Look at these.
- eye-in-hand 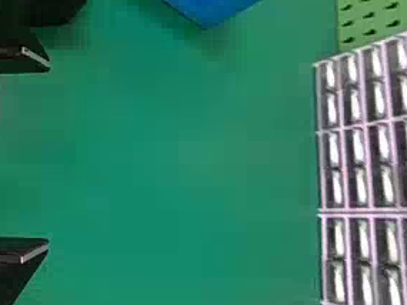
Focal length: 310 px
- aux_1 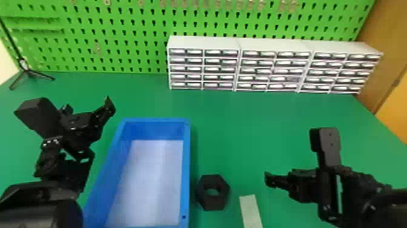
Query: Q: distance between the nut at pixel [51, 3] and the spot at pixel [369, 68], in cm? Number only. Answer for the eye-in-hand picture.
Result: 57.8
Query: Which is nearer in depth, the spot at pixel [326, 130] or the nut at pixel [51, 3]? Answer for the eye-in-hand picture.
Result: nut at pixel [51, 3]
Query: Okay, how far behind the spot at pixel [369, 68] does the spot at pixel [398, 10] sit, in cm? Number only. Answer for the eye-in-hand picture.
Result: 13.8
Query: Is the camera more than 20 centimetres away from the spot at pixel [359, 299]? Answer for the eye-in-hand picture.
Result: yes
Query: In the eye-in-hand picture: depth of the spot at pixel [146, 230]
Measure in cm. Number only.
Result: 32.4
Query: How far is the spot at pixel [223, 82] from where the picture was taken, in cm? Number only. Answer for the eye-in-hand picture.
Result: 45.5
